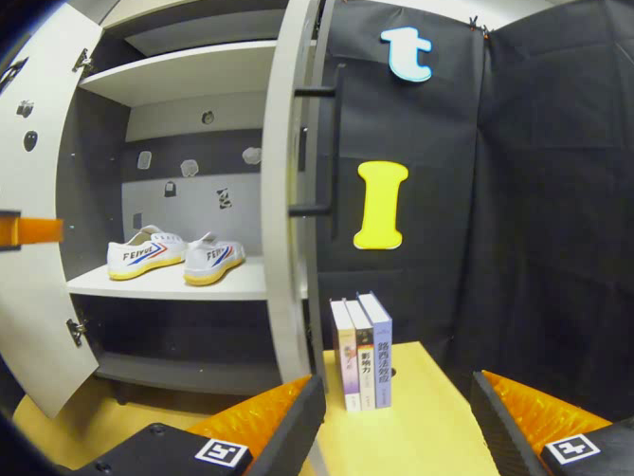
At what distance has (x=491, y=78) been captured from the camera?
2.608 ft

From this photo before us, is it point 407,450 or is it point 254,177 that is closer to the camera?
point 407,450

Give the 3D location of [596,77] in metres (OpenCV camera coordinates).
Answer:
(0.643, -0.480, 0.395)

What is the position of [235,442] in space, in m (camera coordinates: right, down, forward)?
(-0.035, 0.078, 0.080)

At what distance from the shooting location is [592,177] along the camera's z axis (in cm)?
47.3

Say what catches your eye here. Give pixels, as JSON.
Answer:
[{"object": "bench", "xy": [412, 473]}]

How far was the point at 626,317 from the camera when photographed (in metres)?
0.370

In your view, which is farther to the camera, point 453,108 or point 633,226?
point 453,108

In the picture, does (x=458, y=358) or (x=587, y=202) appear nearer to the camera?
(x=587, y=202)

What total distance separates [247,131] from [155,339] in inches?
23.21

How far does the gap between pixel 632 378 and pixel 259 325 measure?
3.046 feet

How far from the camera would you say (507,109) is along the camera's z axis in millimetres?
741

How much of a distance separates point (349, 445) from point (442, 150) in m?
0.969

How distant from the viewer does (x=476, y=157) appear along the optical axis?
0.915 m

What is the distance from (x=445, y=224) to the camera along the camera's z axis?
0.952 metres

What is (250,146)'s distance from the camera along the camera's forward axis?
67.2cm

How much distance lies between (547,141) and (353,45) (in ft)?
2.256

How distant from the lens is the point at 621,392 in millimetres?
331
